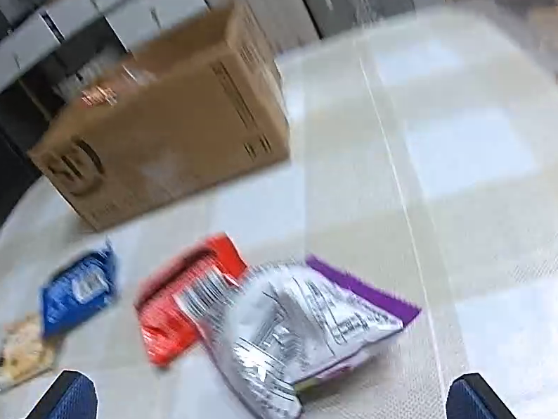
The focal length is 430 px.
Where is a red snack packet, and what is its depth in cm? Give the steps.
Location: (178, 296)
Edges: (142, 334), (240, 257)
Span in pixels = sqrt((240 - 142)^2 + (334 - 257)^2) = 125 px
Physical span: about 8.0 cm
Distance = focal length * physical span / span in pixels = 430 * 8.0 / 125 = 27.5 cm
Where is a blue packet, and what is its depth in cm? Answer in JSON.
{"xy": [83, 286], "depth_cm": 33.4}
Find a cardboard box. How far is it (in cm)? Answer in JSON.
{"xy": [197, 111], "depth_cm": 32.5}
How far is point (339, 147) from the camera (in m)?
0.339
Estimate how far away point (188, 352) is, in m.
0.260
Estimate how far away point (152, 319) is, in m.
0.264
